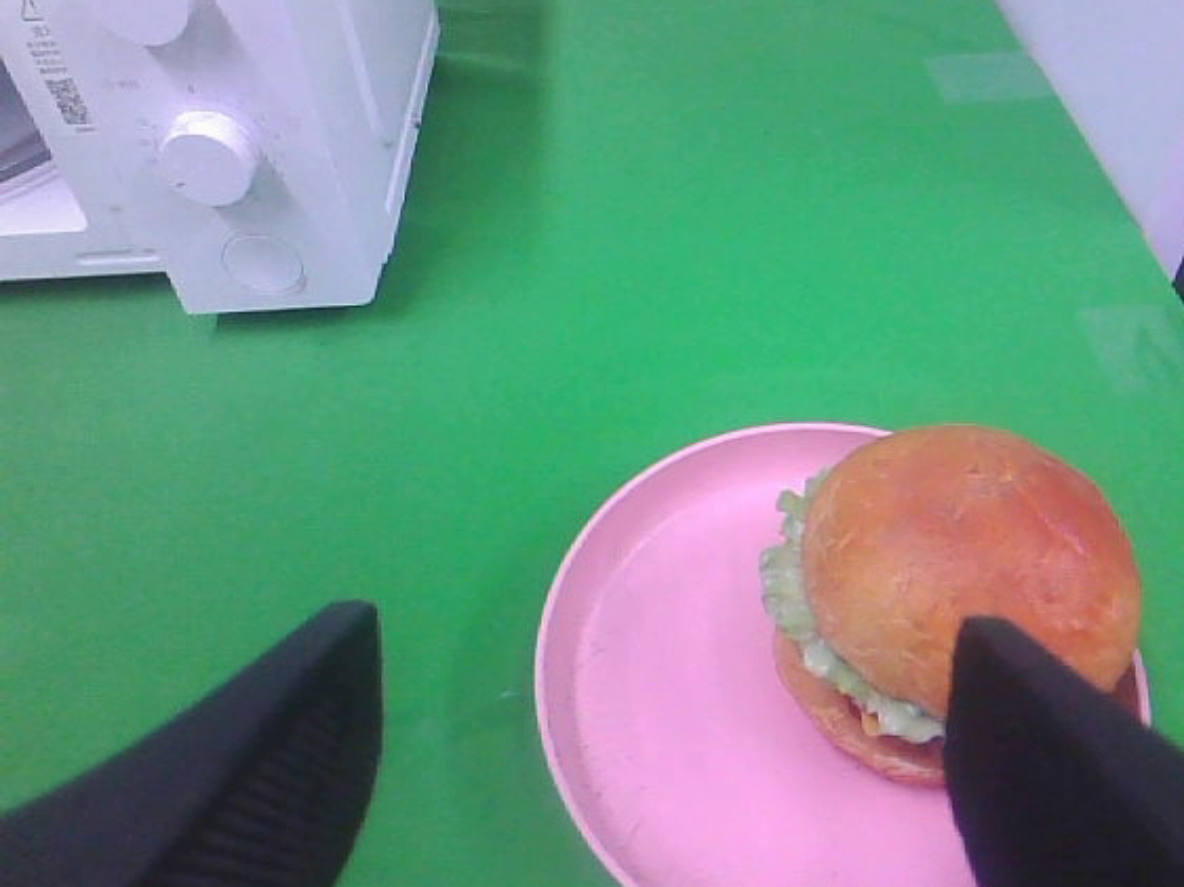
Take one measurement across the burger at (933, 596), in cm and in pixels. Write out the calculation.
Physical size ≈ 12.3 cm
Edges: (780, 676), (1110, 505)
Size in pixels = sqrt((1110 - 780)^2 + (676 - 505)^2) = 372 px
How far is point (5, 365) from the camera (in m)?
0.518
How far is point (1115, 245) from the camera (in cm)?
55.4
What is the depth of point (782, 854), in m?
0.348
